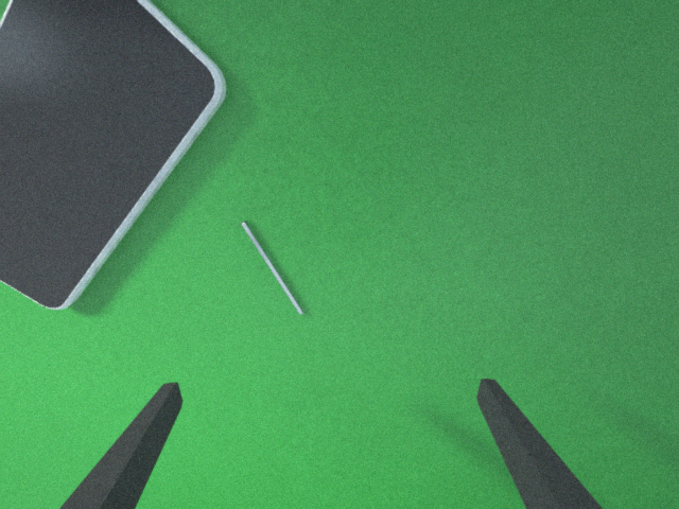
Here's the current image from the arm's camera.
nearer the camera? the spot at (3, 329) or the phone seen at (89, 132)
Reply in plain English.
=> The closer one is the phone seen at (89, 132).
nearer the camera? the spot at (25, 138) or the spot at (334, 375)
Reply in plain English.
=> The closer one is the spot at (25, 138).
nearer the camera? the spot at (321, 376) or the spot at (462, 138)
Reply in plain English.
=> The closer one is the spot at (462, 138).
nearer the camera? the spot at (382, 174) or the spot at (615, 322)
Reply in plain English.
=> The closer one is the spot at (382, 174).
